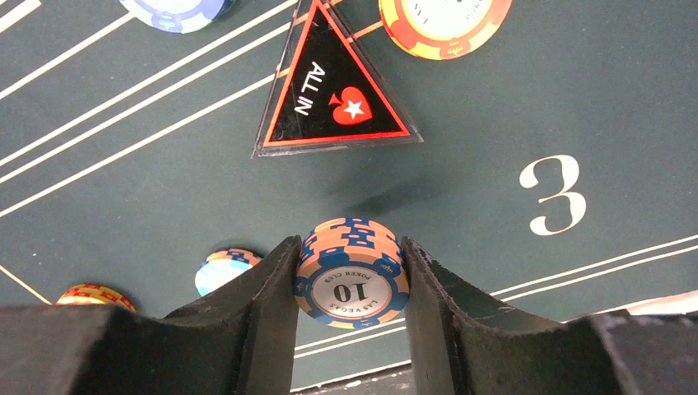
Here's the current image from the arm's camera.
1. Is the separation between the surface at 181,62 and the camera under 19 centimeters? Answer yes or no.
yes
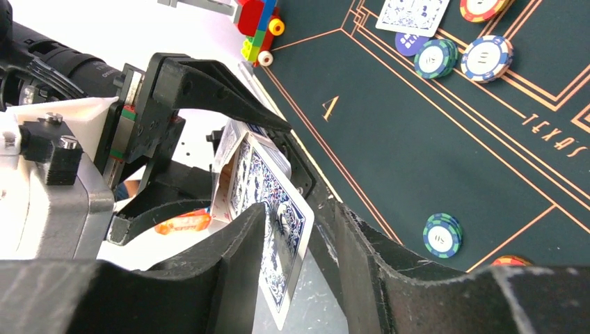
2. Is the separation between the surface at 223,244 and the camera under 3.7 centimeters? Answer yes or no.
no
